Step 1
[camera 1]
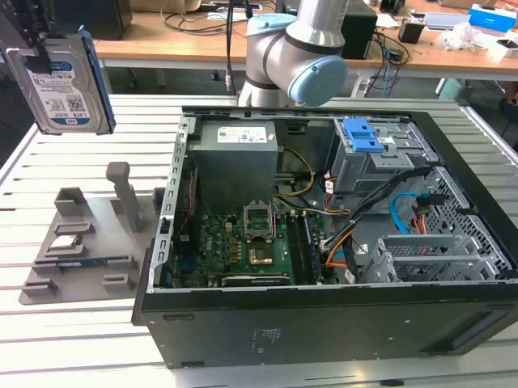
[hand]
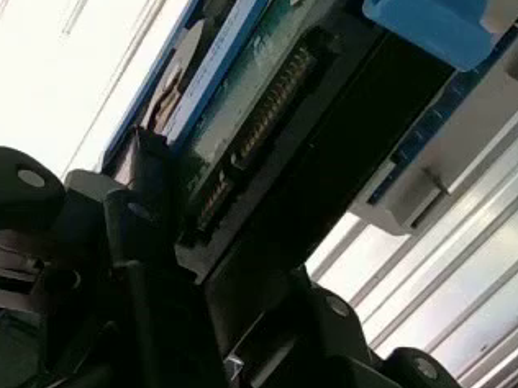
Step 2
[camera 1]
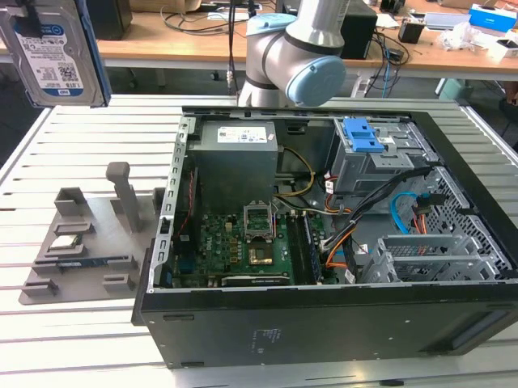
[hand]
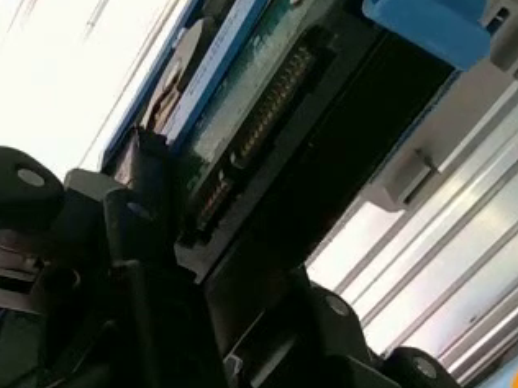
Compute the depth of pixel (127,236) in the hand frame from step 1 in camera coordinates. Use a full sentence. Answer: Pixel (127,236) in the hand frame from step 1 sits 0.106 m from the camera.
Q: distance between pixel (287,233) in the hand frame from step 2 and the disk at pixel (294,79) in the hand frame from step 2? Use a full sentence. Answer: A string stretched from pixel (287,233) in the hand frame from step 2 to the disk at pixel (294,79) in the hand frame from step 2 would measure 0.028 m.
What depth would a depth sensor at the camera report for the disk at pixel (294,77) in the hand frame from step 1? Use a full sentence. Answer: From where the picture was taken, the disk at pixel (294,77) in the hand frame from step 1 is about 0.117 m away.
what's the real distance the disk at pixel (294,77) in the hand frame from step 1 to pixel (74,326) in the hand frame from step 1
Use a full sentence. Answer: From the disk at pixel (294,77) in the hand frame from step 1 to pixel (74,326) in the hand frame from step 1 it is 0.057 m.
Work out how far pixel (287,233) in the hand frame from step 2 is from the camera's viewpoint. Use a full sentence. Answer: The estimated depth of pixel (287,233) in the hand frame from step 2 from the camera is 0.124 m.
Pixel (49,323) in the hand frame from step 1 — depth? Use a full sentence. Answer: The camera sees pixel (49,323) in the hand frame from step 1 at a depth of 0.105 m.
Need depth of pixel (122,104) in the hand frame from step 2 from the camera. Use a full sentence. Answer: Seen from the camera, pixel (122,104) in the hand frame from step 2 lies at a depth of 0.458 m.
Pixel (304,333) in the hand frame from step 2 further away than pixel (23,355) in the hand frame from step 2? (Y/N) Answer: N.
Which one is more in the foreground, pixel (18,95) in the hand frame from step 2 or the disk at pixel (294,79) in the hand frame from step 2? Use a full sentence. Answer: Of pixel (18,95) in the hand frame from step 2 and the disk at pixel (294,79) in the hand frame from step 2, the shallower in depth is the disk at pixel (294,79) in the hand frame from step 2.
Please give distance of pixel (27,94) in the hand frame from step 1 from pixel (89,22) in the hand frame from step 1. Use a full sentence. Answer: The actual distance between pixel (27,94) in the hand frame from step 1 and pixel (89,22) in the hand frame from step 1 is close to 0.062 m.
